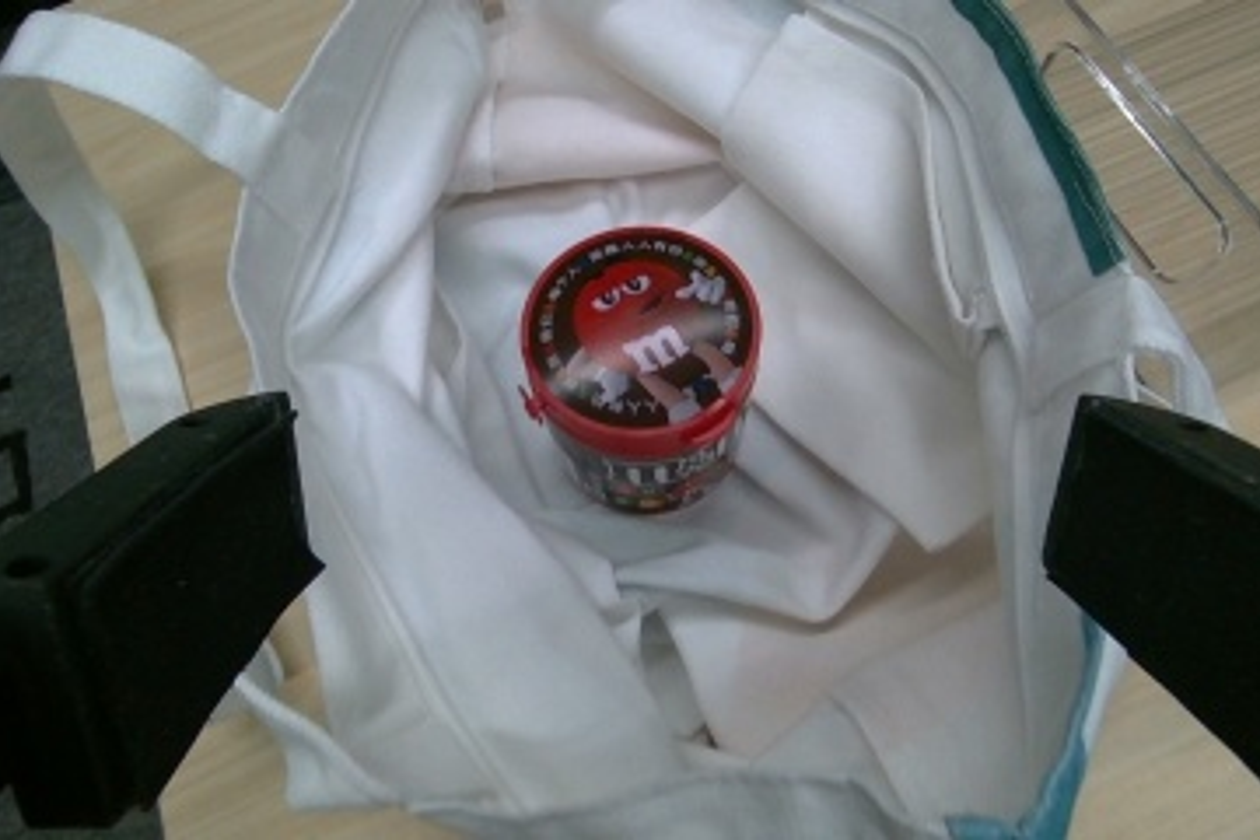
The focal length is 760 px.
(1) What depth does the camera see the red candy tin at <642, 327> at? Answer in meters.
Solution: 0.198 meters
(2) How wide does the hand have to open to take the red candy tin at <642, 327>? Answer in meters.
Solution: 0.059 meters
(3) The bag at <796, 659> — depth? Answer in meters.
Solution: 0.225 meters
(4) how far apart the red candy tin at <642, 327> and the bag at <796, 659>
Answer in meters.
Solution: 0.109 meters
